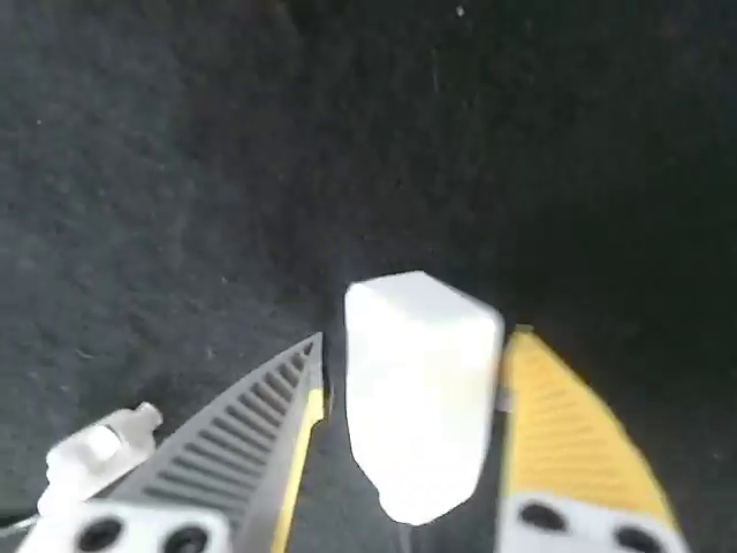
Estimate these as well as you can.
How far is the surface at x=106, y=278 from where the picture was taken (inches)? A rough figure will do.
approx. 5 in
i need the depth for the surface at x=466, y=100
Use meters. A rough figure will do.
approx. 0.11 m
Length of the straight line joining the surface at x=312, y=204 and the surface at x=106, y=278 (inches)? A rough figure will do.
approx. 2 in
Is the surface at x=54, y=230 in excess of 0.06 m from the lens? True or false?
true
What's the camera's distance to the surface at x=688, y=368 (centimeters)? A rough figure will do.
approx. 13 cm
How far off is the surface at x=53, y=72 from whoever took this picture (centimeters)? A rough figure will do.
approx. 11 cm
